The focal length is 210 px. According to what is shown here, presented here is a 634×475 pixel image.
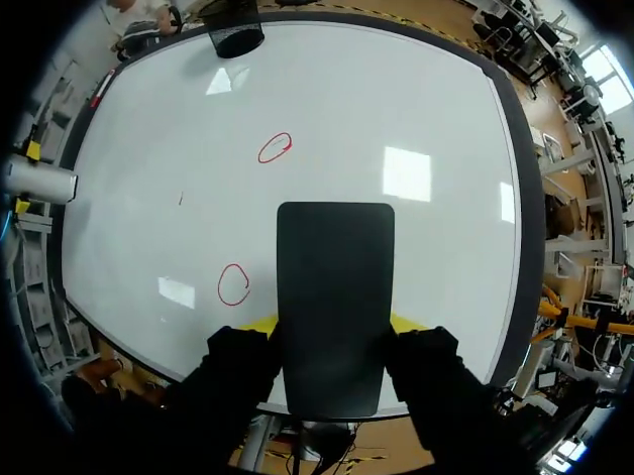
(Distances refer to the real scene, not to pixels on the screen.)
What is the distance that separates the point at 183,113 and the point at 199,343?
0.298 metres

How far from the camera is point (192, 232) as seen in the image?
0.675ft

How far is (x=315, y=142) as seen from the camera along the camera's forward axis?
0.685ft

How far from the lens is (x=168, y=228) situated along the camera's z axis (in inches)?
8.12

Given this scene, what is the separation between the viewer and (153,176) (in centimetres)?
20.9

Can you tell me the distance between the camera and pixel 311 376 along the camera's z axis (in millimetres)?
85

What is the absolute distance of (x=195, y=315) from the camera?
20.2 centimetres

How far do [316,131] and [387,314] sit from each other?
0.196 meters

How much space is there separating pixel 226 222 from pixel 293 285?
0.150 meters

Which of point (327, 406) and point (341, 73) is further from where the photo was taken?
point (341, 73)

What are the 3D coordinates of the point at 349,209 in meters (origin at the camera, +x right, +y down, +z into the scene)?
(0.013, -0.012, 0.086)

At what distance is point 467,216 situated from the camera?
203mm

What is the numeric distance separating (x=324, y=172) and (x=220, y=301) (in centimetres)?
17.2

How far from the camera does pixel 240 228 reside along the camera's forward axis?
20.5 centimetres

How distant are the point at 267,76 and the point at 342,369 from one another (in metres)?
0.313

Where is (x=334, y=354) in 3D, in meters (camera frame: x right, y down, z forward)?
(0.007, 0.052, 0.085)

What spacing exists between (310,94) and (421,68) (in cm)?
18.7

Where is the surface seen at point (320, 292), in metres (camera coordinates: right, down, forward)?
(0.001, 0.023, 0.086)

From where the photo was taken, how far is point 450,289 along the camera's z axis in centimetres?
20.0

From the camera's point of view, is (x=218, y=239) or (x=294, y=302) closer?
(x=294, y=302)

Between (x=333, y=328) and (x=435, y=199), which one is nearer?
(x=333, y=328)
